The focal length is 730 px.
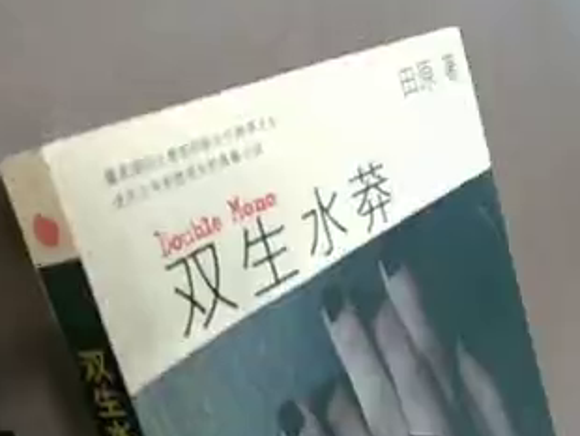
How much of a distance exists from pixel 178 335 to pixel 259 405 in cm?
2.9

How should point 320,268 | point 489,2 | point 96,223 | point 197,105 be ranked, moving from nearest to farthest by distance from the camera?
point 96,223, point 197,105, point 320,268, point 489,2

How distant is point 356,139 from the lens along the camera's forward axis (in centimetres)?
20.1

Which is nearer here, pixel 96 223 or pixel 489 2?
pixel 96 223

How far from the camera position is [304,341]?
0.585 ft

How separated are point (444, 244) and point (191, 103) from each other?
0.104 metres

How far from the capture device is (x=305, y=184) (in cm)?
18.4

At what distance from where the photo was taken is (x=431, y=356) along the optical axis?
0.716ft

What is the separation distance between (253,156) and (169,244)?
0.110 feet

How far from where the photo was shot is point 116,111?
183 mm

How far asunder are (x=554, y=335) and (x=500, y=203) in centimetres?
6.1

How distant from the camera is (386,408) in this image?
7.88 inches

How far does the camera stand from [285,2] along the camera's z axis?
219 mm

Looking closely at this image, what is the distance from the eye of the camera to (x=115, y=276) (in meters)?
0.137

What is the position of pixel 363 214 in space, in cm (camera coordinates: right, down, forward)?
(2.0, -0.1, 20.1)

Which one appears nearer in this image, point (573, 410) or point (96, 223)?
point (96, 223)

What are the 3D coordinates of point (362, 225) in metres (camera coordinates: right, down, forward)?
(0.019, 0.002, 0.200)

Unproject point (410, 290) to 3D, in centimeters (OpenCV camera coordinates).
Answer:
(3.5, 2.1, 21.4)

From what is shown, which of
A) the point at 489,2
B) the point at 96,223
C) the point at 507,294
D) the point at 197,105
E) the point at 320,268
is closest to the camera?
the point at 96,223

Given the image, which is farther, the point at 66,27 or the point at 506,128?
the point at 506,128

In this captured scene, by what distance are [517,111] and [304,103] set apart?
0.437ft

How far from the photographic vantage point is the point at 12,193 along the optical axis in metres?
0.133

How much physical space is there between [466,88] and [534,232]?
76 millimetres
